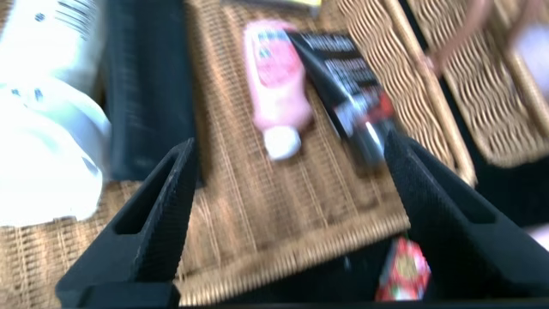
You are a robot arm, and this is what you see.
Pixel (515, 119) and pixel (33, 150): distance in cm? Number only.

35.4

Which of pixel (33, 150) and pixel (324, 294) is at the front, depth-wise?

pixel (33, 150)

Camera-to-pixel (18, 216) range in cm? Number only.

18.4

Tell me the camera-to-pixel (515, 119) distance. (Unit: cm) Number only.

22.3

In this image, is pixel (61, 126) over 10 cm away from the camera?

yes

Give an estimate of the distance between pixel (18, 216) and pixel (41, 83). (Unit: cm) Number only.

9.1

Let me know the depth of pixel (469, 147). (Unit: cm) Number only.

26.3

